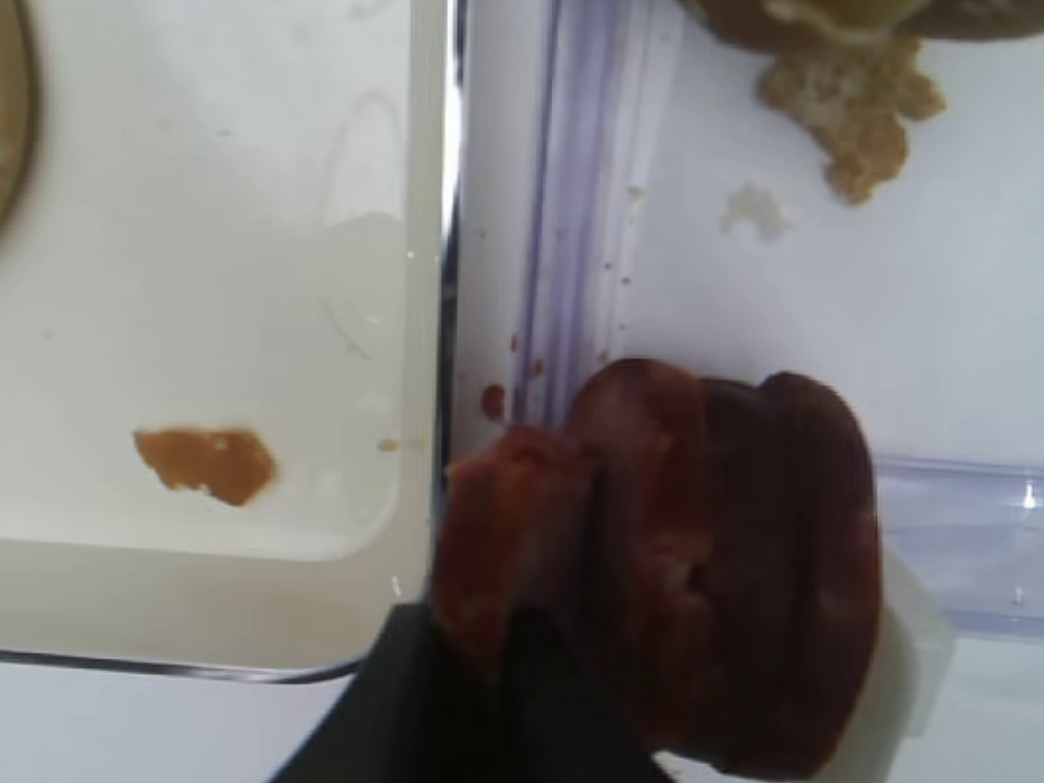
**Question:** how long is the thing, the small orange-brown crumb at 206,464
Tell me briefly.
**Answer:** 2.5 centimetres.

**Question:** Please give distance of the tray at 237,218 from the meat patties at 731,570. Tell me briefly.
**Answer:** Looks like 9.9 centimetres.

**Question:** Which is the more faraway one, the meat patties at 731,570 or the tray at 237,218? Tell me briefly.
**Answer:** That's the tray.

